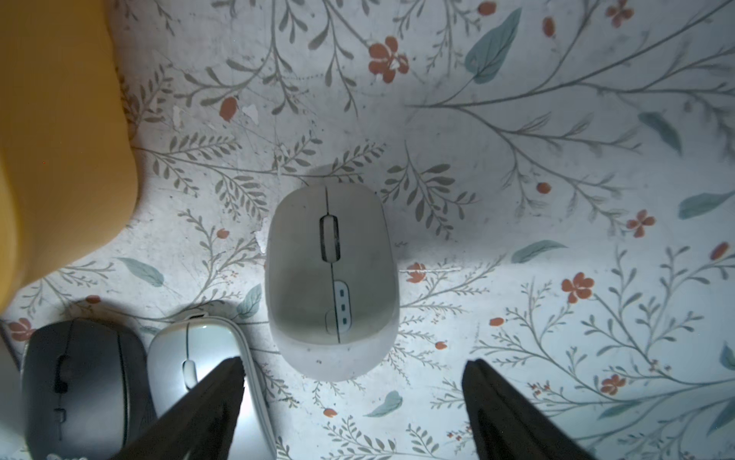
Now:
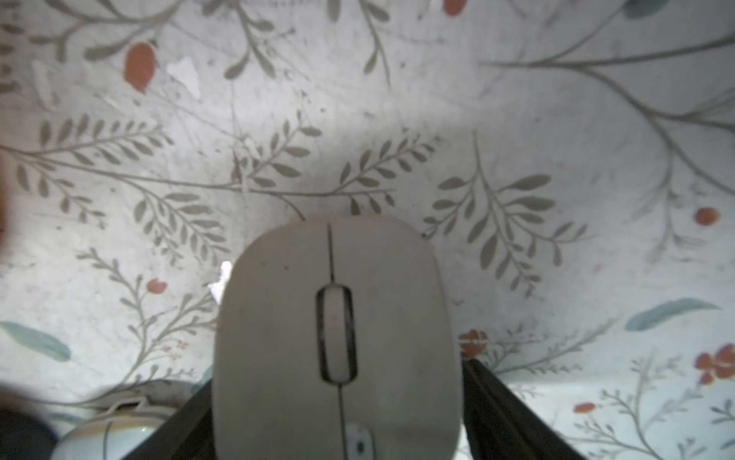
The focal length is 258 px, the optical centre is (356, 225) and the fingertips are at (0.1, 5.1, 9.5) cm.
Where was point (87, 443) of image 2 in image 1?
[175, 334]
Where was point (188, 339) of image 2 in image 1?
[238, 269]
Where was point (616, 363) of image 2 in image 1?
[511, 287]
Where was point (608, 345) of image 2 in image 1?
[502, 273]
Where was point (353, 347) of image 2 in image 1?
[338, 244]
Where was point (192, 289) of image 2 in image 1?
[244, 235]
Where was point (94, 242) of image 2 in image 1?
[190, 205]
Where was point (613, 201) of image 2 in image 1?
[488, 179]
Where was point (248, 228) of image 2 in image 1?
[279, 196]
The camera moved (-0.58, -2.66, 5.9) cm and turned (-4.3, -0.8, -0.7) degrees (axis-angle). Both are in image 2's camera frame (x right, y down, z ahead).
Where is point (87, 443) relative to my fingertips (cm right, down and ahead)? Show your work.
Match in image 1: (175, 334)
Lens distortion: small
Corrected for the turn = (175, 334) rotated by (4.3, 0.8, 0.7) degrees = (184, 309)
Parallax in y = 309 - 443 = -134 px
Pixels from centre = 309 - 225 = 84 px
Depth = (focal length × move down - pixels from centre × move ahead) / parallax = (258 × (-2.66) - 84 × 5.9) / (-134) = (-686.28 - 495.6) / (-134) = -1181.88 / (-134) = 8.8 cm
Right of the camera ≈ -9.2 cm
Down from the camera ≈ 7.0 cm
Offset = (right, down, depth) - fingertips = (-9.2, 7.0, 8.8) - (0.1, 5.1, 9.5) = (-9.3, 1.9, -0.7) cm
Would closing now pinch that exact spot? no
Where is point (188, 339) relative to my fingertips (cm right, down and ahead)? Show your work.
Match in image 1: (238, 269)
Lens distortion: small
Corrected for the turn = (238, 269) rotated by (4.3, 0.8, 0.7) degrees = (243, 248)
Parallax in y = 248 - 339 = -91 px
Pixels from centre = 248 - 225 = 23 px
Depth = (focal length × move down - pixels from centre × move ahead) / parallax = (258 × (-2.66) - 23 × 5.9) / (-91) = (-686.28 - 135.7) / (-91) = -821.98 / (-91) = 9.0 cm
Right of the camera ≈ -5.9 cm
Down from the camera ≈ 3.7 cm
Offset = (right, down, depth) - fingertips = (-5.9, 3.7, 9.0) - (0.1, 5.1, 9.5) = (-6.0, -1.4, -0.5) cm
Would closing now pinch that exact spot? no
